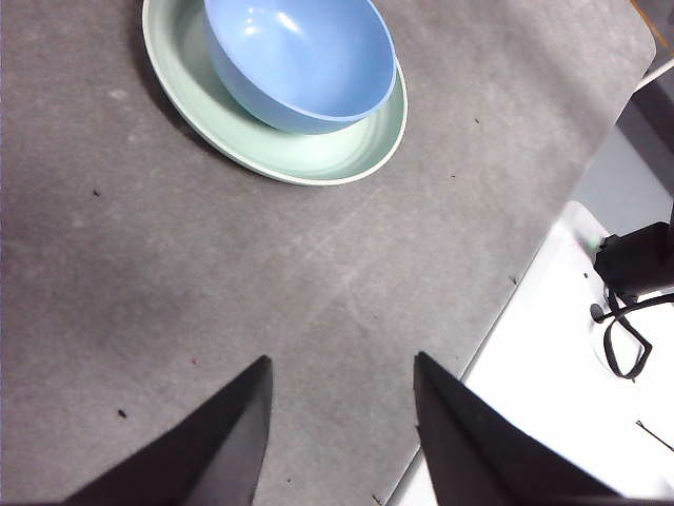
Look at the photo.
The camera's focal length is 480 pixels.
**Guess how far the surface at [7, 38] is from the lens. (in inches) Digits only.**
10.9

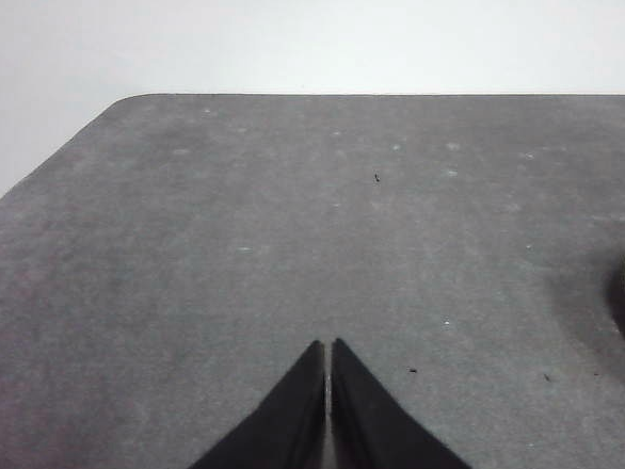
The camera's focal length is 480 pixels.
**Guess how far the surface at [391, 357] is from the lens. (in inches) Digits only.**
10.8

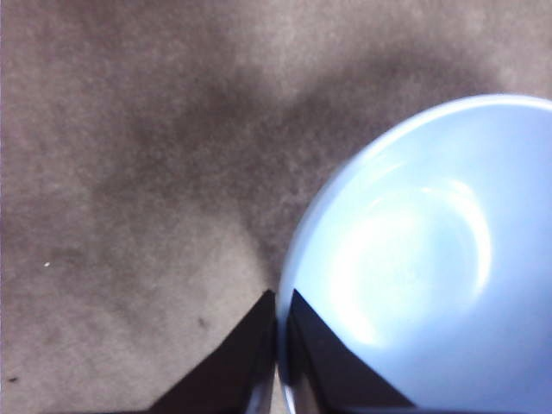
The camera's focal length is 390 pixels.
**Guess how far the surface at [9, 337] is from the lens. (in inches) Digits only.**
5.9

